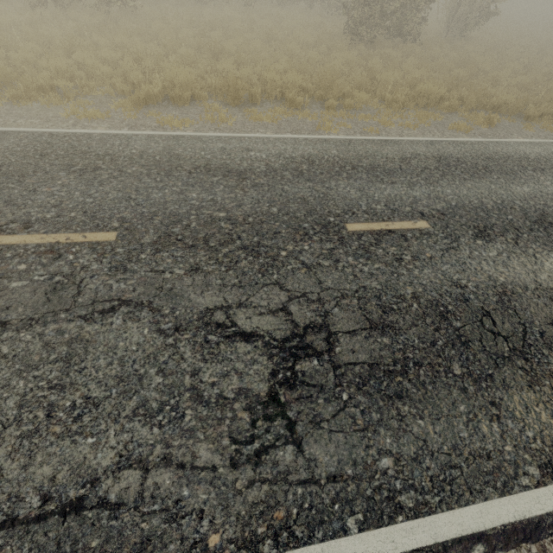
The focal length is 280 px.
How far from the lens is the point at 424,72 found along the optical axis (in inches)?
449

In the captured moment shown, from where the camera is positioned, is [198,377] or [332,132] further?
[332,132]

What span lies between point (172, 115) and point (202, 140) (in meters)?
2.01

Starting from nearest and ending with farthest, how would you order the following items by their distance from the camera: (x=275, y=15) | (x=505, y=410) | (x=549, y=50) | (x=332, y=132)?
(x=505, y=410)
(x=332, y=132)
(x=275, y=15)
(x=549, y=50)

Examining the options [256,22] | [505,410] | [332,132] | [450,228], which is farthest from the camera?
[256,22]

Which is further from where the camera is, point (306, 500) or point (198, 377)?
point (198, 377)

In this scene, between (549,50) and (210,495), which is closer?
(210,495)

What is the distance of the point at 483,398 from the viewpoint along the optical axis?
2.99 m

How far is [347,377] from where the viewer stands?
2980 mm

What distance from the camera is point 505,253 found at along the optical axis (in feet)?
14.8

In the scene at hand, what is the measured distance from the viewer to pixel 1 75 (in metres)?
6.93

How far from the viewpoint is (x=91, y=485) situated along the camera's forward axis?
2.23m

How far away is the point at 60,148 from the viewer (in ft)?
17.7

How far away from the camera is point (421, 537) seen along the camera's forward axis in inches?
88.9

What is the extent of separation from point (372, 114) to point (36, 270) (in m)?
9.55

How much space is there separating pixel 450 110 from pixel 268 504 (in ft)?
39.8

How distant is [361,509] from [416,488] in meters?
0.54

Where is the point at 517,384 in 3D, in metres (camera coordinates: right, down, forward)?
(2.72, 1.22, 3.13)

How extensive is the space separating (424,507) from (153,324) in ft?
10.2

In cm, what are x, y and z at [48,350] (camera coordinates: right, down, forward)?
(-234, 76, 284)

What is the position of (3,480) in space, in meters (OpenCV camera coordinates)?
(-2.16, 1.62, 2.20)

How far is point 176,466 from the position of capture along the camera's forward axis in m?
2.36

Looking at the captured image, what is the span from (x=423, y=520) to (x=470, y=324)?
227cm
